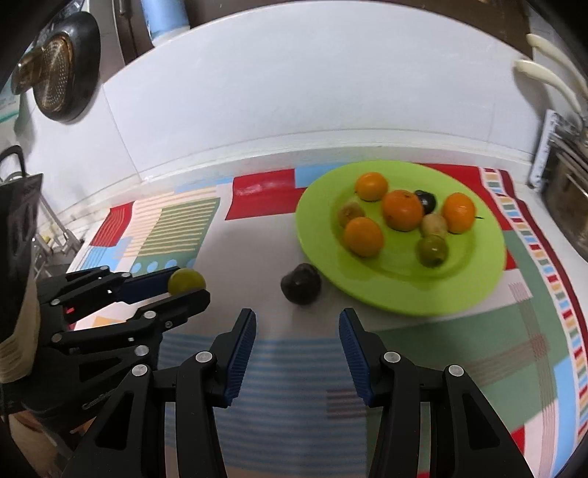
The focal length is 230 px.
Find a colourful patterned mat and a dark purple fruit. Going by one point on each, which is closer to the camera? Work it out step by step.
Colourful patterned mat: pixel (176, 228), depth ≈ 26.5 cm
Dark purple fruit: pixel (301, 283), depth ≈ 15.6 cm
Comparison: 15.6 < 26.5
Answer: dark purple fruit
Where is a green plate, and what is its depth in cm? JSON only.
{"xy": [478, 279], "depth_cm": 13.8}
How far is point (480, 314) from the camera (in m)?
0.134
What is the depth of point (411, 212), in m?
0.180
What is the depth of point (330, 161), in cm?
27.6
